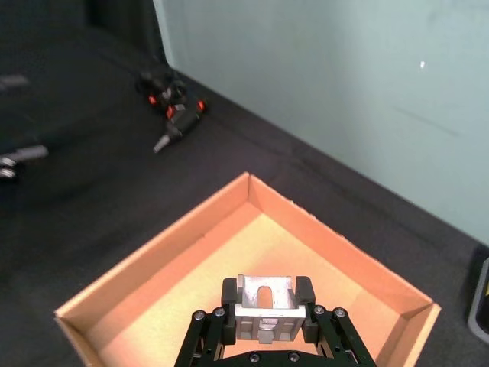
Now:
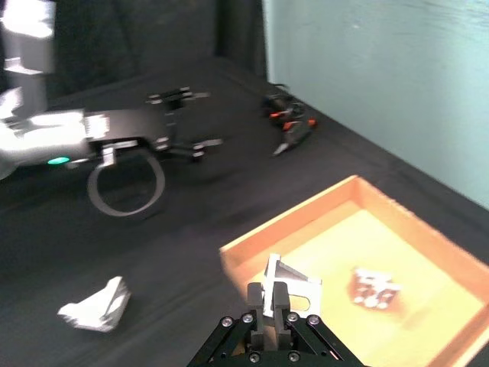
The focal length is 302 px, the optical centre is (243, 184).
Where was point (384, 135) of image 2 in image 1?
[292, 112]
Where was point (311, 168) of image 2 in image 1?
[200, 165]
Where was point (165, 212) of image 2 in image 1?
out of view
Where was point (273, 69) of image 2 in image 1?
[169, 43]
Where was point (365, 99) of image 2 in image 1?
[269, 72]
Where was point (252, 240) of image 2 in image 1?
[107, 288]
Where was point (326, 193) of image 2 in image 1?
[212, 201]
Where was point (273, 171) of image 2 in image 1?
[152, 174]
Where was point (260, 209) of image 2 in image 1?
[132, 231]
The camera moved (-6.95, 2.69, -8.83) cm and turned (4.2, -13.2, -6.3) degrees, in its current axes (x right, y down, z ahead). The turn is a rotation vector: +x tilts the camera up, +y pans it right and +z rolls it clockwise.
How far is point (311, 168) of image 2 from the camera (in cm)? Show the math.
Same point in image 1: (200, 165)
Lens distortion: small
Without the rotation = (200, 165) rotated by (-4.2, 13.2, 6.3) degrees = (271, 187)
Disparity in x = 271 − 311 = -40 px
Pixels from centre = 271 − 243 = 28 px
Depth = (focal length × move right − pixels from centre × move ahead) ÷ disparity = (302 × (-6.95) − 28 × (-8.83)) ÷ (-40) = (-2098.9 − (-247.24)) ÷ (-40) = -1851.66 ÷ (-40) = 46.3 cm
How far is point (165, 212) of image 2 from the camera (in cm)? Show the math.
Same point in image 1: out of view, so can't triangulate
Depth by eye ≈ 40.5 cm
